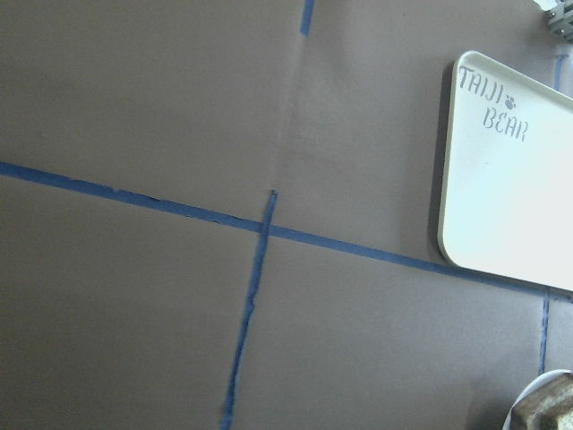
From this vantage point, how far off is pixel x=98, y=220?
11.9 inches
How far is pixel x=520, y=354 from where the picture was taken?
20.5 inches
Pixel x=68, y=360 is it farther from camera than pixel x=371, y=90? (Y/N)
N
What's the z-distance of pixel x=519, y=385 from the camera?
20.2 inches
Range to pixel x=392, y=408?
16.3 inches
